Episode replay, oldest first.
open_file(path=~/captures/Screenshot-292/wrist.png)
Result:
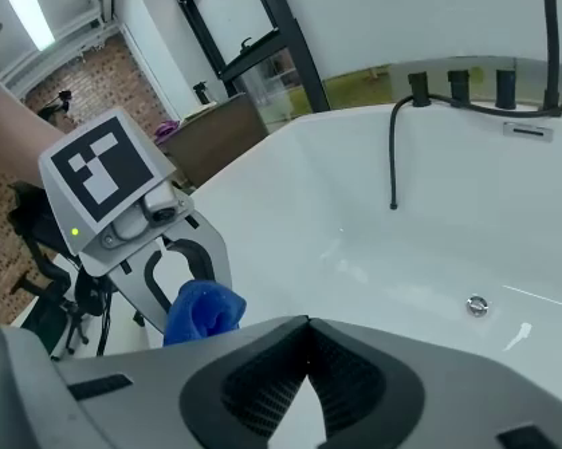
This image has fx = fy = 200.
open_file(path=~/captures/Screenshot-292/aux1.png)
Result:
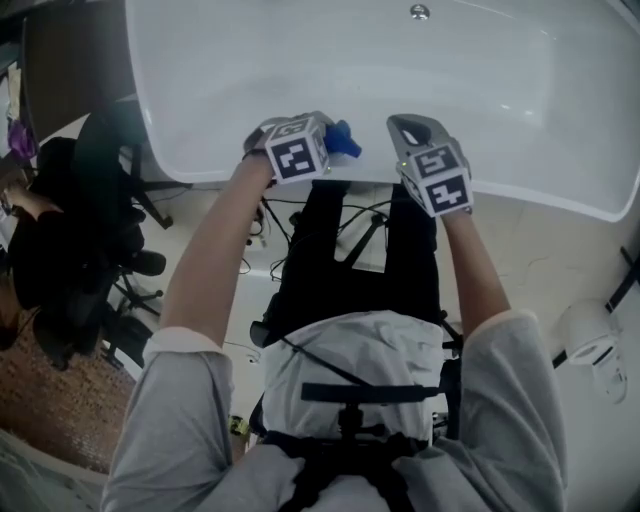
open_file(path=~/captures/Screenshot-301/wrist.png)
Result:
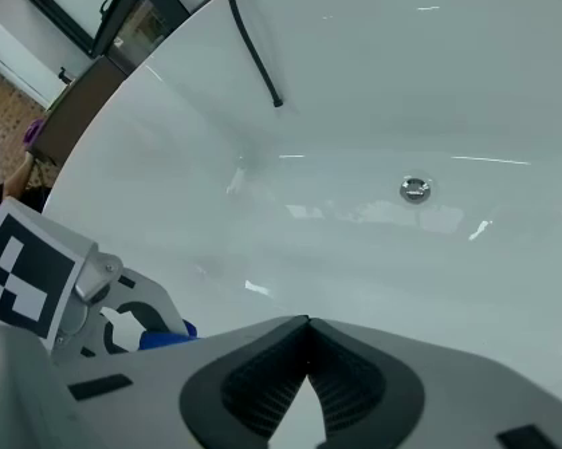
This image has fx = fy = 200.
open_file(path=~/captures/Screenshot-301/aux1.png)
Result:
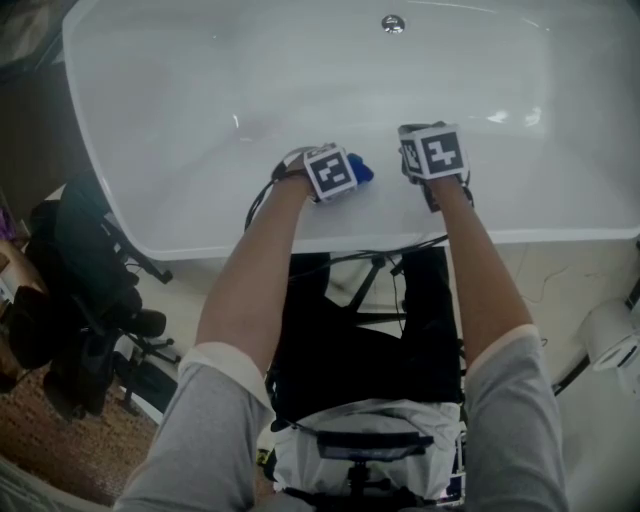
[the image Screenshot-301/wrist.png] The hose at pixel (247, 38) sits 0.335 meters from the camera.
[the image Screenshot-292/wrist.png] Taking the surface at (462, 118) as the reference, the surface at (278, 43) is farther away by 0.688 meters.
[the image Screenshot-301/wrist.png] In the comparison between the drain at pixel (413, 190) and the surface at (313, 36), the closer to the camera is the surface at (313, 36).
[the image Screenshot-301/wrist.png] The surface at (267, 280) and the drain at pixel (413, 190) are 0.412 meters apart.
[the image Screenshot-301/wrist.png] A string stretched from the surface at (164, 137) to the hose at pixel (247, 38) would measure 0.367 meters.
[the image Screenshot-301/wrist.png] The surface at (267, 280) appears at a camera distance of 0.500 meters.
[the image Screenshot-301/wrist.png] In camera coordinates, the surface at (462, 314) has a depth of 0.259 meters.
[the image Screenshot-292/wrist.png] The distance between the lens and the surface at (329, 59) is 0.903 meters.
